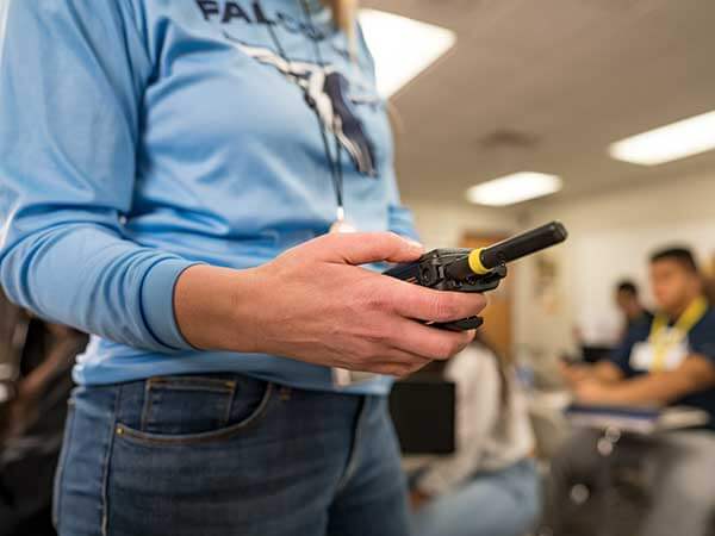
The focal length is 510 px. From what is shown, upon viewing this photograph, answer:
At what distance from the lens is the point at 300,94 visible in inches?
18.0

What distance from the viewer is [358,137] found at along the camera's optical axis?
0.50 m

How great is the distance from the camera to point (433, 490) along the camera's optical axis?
1.39 metres

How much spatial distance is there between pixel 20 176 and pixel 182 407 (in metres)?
0.20

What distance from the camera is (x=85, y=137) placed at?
1.21 feet

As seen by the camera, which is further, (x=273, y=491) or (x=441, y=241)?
(x=441, y=241)

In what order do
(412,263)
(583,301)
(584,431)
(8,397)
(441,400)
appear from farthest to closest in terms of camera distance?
1. (583,301)
2. (584,431)
3. (8,397)
4. (441,400)
5. (412,263)

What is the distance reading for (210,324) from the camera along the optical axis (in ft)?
1.02

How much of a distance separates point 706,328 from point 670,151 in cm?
88

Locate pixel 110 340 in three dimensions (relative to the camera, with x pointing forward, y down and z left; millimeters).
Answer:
(374, 52, 180)

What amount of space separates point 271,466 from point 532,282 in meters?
5.88

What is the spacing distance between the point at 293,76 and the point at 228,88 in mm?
78

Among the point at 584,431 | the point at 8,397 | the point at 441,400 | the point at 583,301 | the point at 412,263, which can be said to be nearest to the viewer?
the point at 412,263

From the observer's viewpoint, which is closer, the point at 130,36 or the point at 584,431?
the point at 130,36

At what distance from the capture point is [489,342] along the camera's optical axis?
5.59 feet

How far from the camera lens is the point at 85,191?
0.36 metres

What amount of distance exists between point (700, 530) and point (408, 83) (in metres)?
1.97

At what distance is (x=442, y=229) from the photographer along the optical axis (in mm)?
5730

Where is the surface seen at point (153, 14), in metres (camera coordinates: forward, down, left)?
(0.40, -0.20, 0.16)

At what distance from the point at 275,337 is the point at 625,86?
150 centimetres

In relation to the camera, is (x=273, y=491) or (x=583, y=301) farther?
(x=583, y=301)

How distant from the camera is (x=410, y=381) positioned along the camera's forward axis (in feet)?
3.62

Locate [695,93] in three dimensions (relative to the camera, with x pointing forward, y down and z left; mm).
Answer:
(776, -264, -510)
